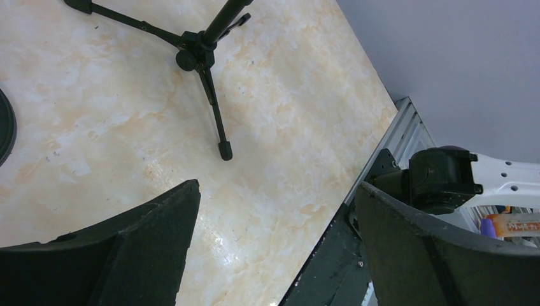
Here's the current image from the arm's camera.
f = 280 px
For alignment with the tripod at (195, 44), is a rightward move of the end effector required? No
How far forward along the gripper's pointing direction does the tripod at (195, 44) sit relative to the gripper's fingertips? 7.4 in
